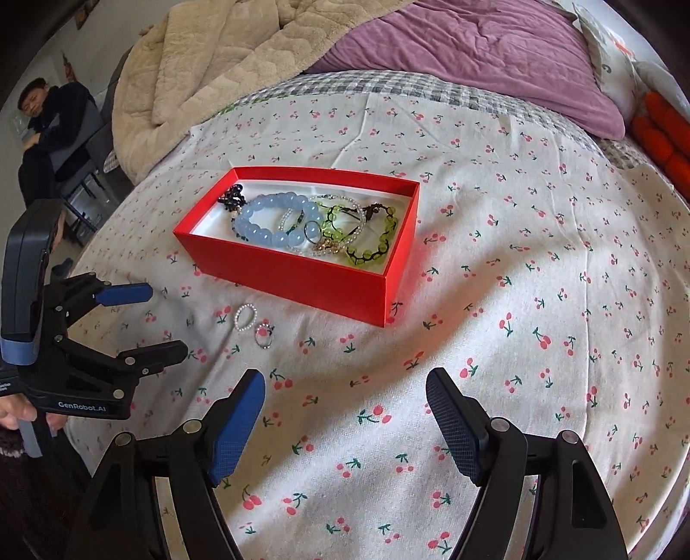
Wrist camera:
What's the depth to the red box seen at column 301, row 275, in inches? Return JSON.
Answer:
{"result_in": 6.3}
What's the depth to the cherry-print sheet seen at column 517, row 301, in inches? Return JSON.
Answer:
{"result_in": 6.4}
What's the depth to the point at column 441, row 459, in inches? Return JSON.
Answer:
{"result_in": 5.1}
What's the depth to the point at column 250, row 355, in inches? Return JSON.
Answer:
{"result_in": 7.2}
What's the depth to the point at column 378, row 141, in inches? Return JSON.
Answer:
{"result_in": 11.8}
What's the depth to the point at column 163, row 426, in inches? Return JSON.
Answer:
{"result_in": 6.0}
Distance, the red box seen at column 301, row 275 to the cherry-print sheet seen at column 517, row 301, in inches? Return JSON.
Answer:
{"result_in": 5.9}
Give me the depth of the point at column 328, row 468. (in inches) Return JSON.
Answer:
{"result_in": 5.2}
